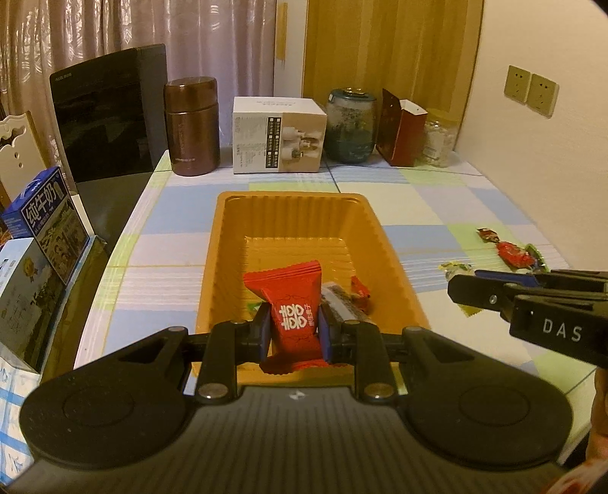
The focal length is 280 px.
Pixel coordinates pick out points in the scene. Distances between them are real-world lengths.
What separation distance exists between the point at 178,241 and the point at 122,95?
509mm

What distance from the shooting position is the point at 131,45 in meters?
1.01

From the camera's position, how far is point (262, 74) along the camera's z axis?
1.26 m

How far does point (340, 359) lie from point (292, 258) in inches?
11.56

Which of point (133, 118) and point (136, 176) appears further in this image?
point (136, 176)

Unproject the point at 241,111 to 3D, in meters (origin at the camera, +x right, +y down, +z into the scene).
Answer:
(-0.102, -0.238, 0.479)

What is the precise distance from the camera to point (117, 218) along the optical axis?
80.9cm

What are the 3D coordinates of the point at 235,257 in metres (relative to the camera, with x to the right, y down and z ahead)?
(-0.078, 0.021, 0.354)

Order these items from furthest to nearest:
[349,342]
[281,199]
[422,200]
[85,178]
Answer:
[85,178] > [422,200] > [281,199] > [349,342]

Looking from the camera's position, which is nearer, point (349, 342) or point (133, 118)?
point (349, 342)

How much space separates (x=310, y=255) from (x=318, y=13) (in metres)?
0.54

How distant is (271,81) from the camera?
4.216ft

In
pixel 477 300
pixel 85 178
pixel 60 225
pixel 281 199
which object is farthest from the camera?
pixel 85 178

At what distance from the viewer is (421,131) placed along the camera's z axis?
57.7 centimetres

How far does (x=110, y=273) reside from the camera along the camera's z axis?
1.097ft

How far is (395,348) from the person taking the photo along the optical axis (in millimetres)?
90

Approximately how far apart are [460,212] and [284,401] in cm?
57.0

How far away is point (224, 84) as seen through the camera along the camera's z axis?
1265 millimetres

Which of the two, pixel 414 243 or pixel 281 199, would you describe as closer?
pixel 281 199

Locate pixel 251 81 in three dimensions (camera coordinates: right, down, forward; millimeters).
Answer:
(-229, -821, 1283)

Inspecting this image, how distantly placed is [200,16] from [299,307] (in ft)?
4.96

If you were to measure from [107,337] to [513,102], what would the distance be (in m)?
0.93

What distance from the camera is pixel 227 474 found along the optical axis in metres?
0.04
